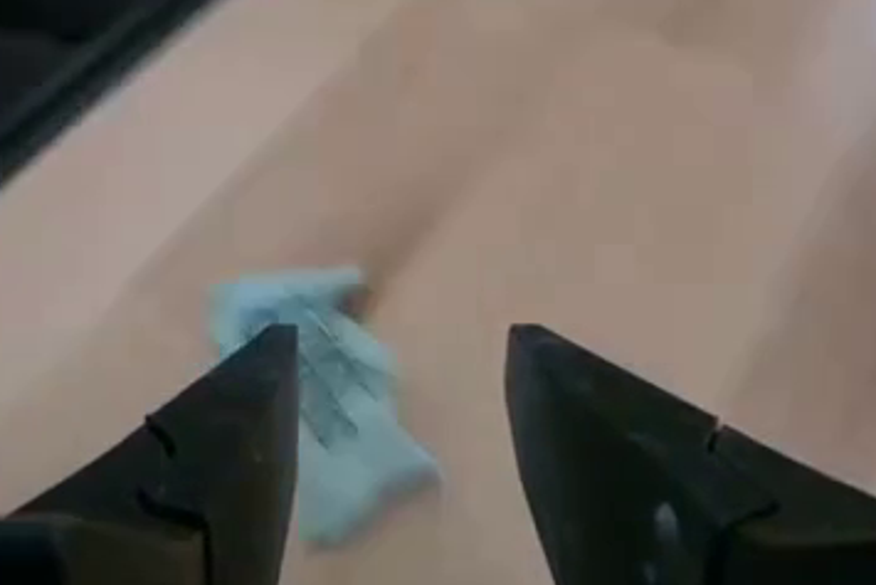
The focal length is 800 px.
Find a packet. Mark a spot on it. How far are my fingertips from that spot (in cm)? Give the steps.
Where the fingertips would meet: at (400, 356), depth ≈ 10.9 cm
Packet: at (324, 396), depth ≈ 15.2 cm
Ahead = object depth - fingertip depth = 15.2 - 10.9 = 4.3 cm
Right of the fingertips ≈ -1.0 cm
Down from the fingertips ≈ 1.5 cm
Total distance = sqrt(ahead^2 + right^2 + down^2) = sqrt(4.3^2 + (-1.0)^2 + 1.5^2) = 4.7 cm
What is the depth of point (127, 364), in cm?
16.4
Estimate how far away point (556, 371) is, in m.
0.089
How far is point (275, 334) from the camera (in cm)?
10.2
